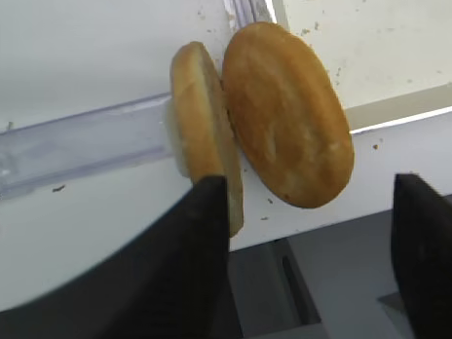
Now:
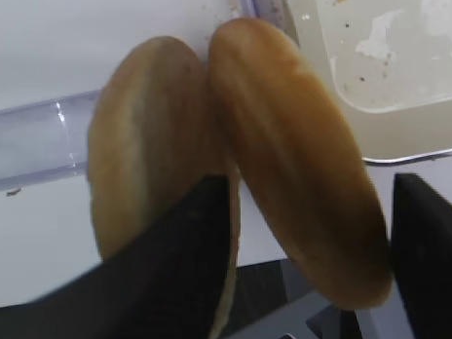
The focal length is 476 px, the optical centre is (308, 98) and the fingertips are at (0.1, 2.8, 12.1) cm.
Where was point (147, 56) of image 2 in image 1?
[195, 47]
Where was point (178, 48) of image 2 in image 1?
[207, 51]
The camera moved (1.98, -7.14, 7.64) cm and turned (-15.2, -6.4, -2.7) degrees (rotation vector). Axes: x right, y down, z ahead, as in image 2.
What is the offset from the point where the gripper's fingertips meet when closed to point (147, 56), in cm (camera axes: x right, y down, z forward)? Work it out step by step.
Same point in image 1: (195, 47)
Lens distortion: small
With the camera's turn undone = (195, 47) rotated by (15.2, 6.4, 2.7) degrees = (250, -90)
Disparity in y = -90 - 56 = -146 px
Pixels from centre = -90 - 98 = -188 px
Depth = (focal length * move down - pixels from centre * move ahead) / disparity = (476 * (-7.14) - (-188) * 7.64) / (-146) = (-3398.64 - (-1436.32)) / (-146) = -1962.32 / (-146) = 13.4 cm
Right of the camera = (x - centre x) * depth / focal length = (147 - 308) * 13.4 / 476 = -4.5 cm
Down from the camera = (y - centre y) * depth / focal length = (56 - 98) * 13.4 / 476 = -1.2 cm
From the fingertips = (right, down, depth) - fingertips = (-4.5, -1.2, 13.4) - (0.1, 2.8, 12.1) = (-4.6, -4.0, 1.3) cm
Would closing now pinch that exact spot? no
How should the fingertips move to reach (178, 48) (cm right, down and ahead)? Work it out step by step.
Same point in image 1: (207, 51)
Lens distortion: small
With the camera's turn undone = (207, 51) rotated by (15.2, 6.4, 2.7) degrees = (263, -85)
Disparity in y = -85 - 48 = -133 px
Pixels from centre = -85 - 98 = -183 px
Depth = (focal length * move down - pixels from centre * move ahead) / disparity = (476 * (-7.14) - (-183) * 7.64) / (-133) = (-3398.64 - (-1398.12)) / (-133) = -2000.52 / (-133) = 15.0 cm
Right of the camera = (x - centre x) * depth / focal length = (178 - 308) * 15.0 / 476 = -4.1 cm
Down from the camera = (y - centre y) * depth / focal length = (48 - 98) * 15.0 / 476 = -1.6 cm
From the fingertips = (right, down, depth) - fingertips = (-4.1, -1.6, 15.0) - (0.1, 2.8, 12.1) = (-4.2, -4.4, 2.9) cm
Would closing now pinch that exact spot? no
